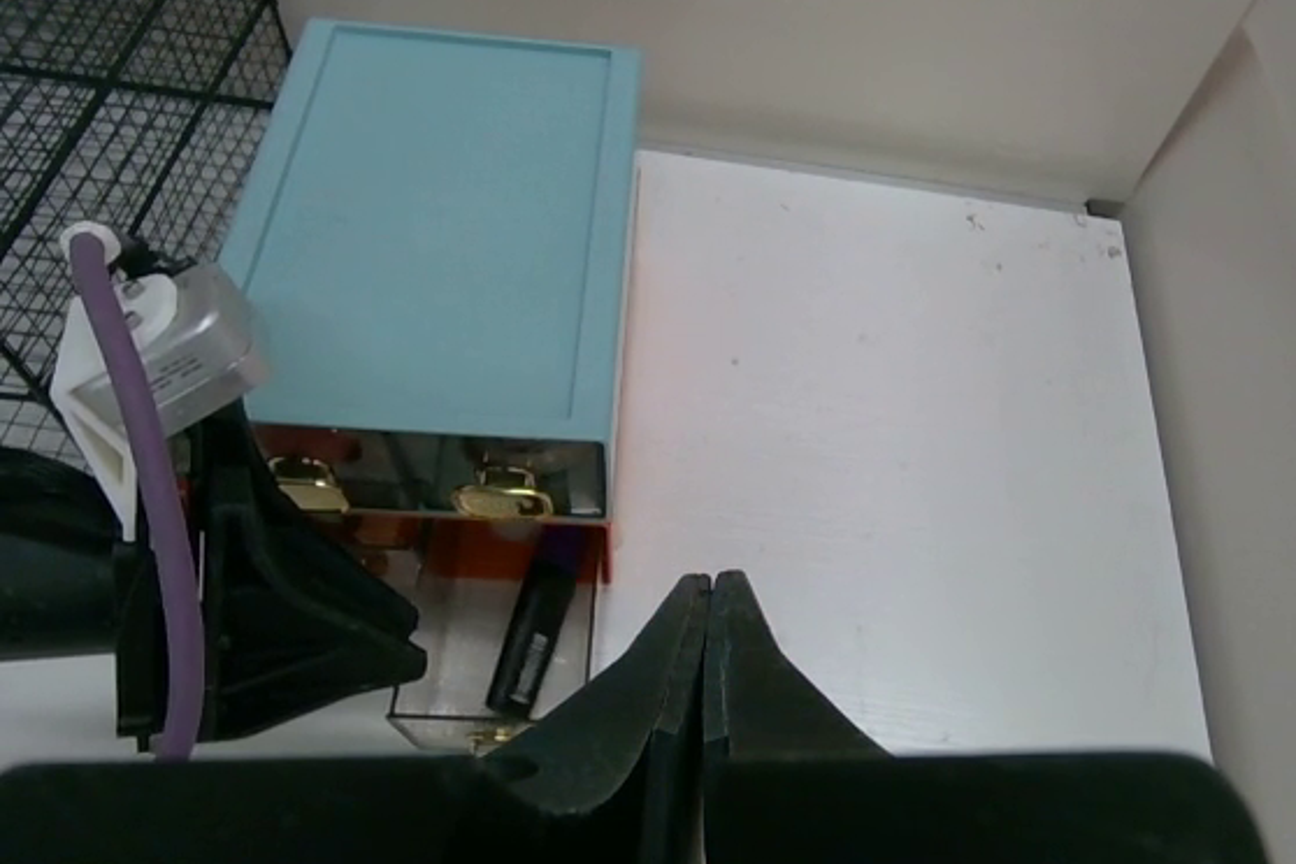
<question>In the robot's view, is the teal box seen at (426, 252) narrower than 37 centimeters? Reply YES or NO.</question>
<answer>YES.</answer>
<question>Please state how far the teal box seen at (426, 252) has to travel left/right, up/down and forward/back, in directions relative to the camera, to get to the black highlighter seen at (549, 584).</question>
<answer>Right: 3.8 centimeters, then down: 14.6 centimeters, then forward: 6.5 centimeters.</answer>
